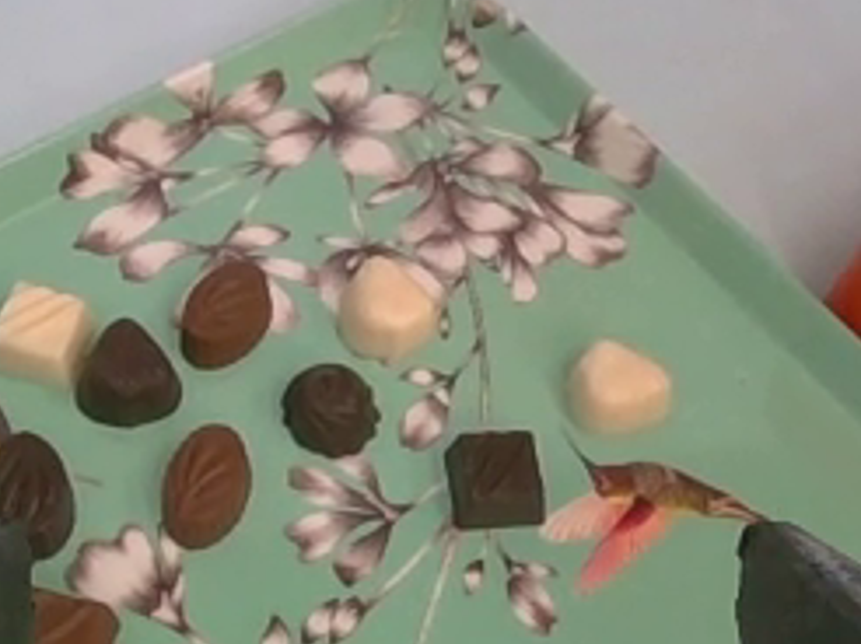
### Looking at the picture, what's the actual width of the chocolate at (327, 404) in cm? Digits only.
2.7

